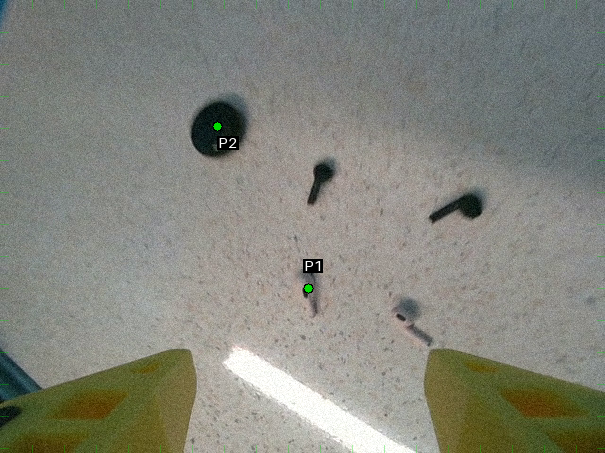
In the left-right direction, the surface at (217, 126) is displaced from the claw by 7.3 centimeters to the left.
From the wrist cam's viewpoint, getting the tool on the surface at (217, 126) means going up.
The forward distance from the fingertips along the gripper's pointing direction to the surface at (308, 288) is 15.2 centimeters.
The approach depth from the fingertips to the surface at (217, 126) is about 24.2 centimeters.
